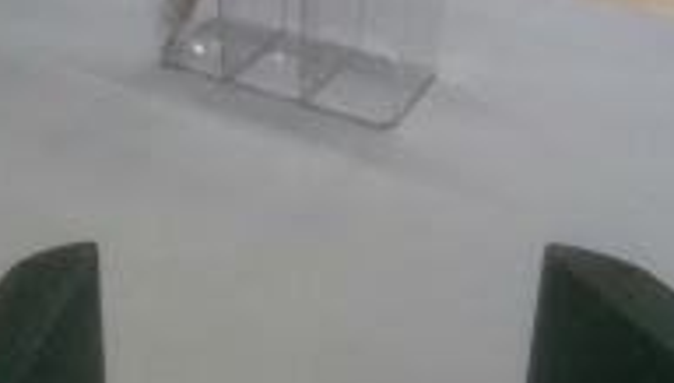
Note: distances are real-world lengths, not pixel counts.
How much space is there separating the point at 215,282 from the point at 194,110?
0.111m

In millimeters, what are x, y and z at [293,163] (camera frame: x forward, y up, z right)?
(319, 11, -19)

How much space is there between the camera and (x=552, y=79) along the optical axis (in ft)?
1.250

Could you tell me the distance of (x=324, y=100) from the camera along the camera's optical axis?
0.343 m

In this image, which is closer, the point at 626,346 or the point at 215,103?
the point at 626,346

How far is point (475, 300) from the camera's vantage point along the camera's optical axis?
264 millimetres

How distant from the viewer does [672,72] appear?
391mm

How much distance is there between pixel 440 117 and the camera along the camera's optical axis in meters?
0.350

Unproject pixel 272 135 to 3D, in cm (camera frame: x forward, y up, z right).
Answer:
(33.4, 2.4, -2.9)

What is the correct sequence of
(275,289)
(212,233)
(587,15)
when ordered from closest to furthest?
(275,289), (212,233), (587,15)

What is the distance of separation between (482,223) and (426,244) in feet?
0.084

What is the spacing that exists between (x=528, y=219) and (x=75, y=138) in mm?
191

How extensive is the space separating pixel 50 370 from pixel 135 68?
320 mm

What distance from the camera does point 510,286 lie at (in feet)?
0.886

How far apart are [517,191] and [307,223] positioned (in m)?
0.086

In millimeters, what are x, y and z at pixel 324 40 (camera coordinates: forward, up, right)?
(326, 63, -6)

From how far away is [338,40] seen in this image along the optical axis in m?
0.323

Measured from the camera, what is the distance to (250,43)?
0.344 meters

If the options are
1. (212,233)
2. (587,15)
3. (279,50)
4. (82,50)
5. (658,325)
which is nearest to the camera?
(658,325)

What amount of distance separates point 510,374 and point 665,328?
16.8 cm

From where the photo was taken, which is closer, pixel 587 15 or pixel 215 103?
pixel 215 103

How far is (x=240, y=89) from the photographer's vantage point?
362 millimetres

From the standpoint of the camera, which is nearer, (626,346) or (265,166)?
(626,346)
